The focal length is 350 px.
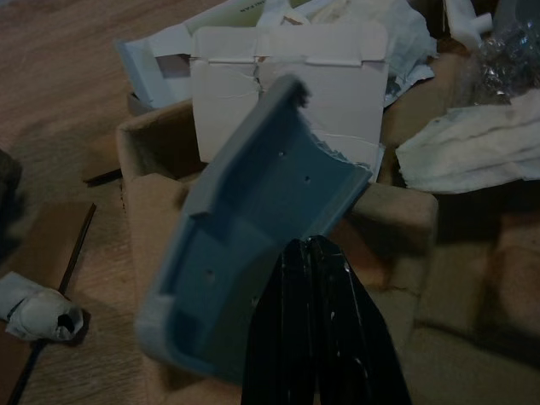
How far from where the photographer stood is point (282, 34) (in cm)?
13.2

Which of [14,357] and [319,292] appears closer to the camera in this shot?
[319,292]

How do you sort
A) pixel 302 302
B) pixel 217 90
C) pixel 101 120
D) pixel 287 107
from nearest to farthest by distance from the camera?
pixel 302 302 → pixel 287 107 → pixel 217 90 → pixel 101 120

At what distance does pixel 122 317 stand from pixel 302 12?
182mm

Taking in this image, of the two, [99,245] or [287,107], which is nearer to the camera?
[287,107]

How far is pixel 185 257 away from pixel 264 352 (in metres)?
0.035

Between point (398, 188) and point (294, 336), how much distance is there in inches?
2.78

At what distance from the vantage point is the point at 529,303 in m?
0.106

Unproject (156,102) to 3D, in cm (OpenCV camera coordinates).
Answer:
(-6.4, -5.7, 19.4)

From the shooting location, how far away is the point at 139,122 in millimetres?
165

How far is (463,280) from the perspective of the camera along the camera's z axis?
12.3cm

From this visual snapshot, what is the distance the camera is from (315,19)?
15.8 centimetres

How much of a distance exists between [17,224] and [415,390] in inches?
10.21

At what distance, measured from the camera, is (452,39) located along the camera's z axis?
0.523 feet

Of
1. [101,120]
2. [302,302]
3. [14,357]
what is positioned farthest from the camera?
[101,120]

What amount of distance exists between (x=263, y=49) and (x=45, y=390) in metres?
0.192

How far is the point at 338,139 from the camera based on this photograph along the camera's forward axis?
0.410ft

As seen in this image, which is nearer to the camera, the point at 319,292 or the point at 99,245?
the point at 319,292

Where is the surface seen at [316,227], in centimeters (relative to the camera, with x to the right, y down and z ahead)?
(1.6, 0.8, 11.6)

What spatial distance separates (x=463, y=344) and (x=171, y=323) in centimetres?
9.8

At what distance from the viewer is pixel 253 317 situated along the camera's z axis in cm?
7.7

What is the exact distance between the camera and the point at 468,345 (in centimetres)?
11.5

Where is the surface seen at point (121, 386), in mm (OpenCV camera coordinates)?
(-70, 87, 160)
